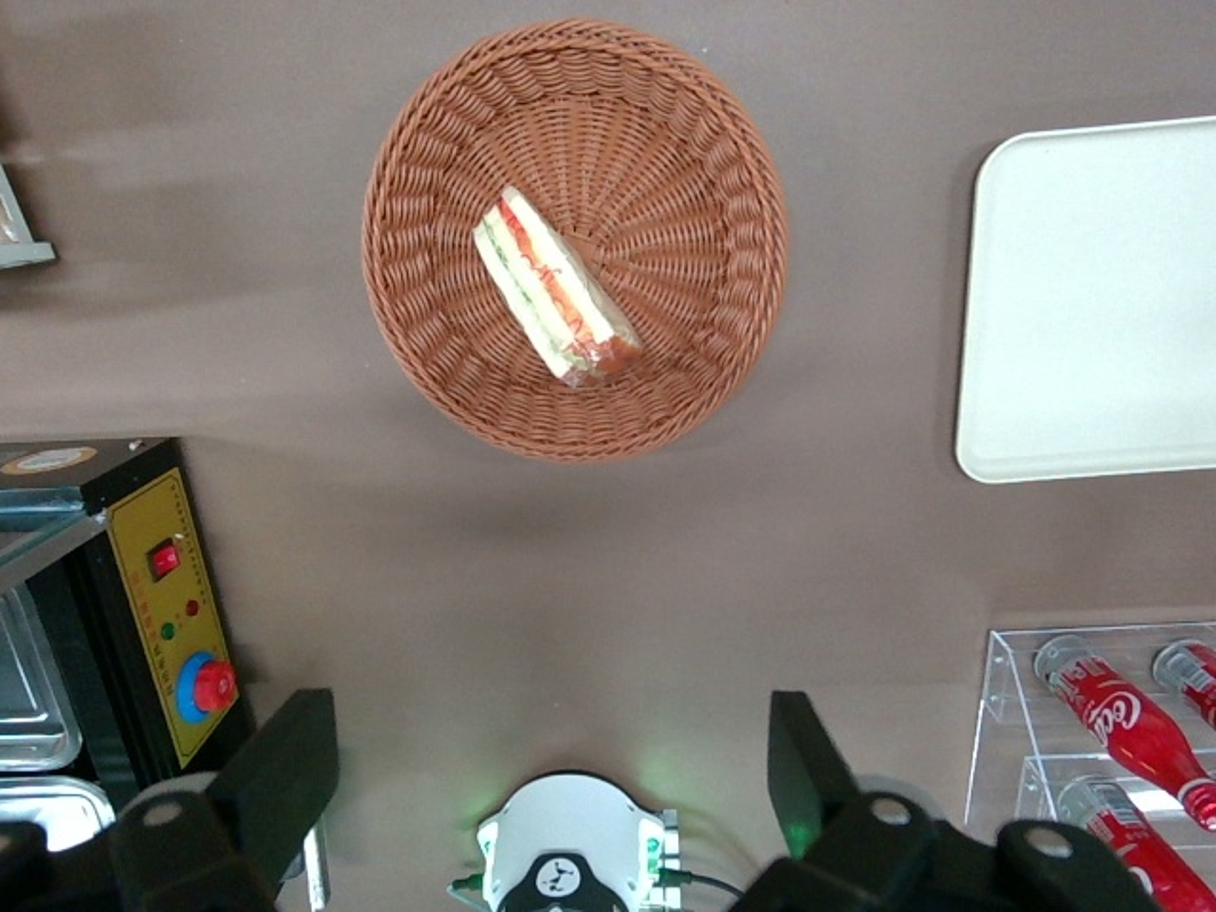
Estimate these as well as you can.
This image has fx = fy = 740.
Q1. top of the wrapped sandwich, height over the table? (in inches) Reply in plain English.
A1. The top of the wrapped sandwich is 5.0 in above the table.

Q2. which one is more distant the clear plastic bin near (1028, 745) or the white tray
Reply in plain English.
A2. Checking the clear plastic bin near (1028, 745) against the white tray, the farther from the camera turns out to be the clear plastic bin.

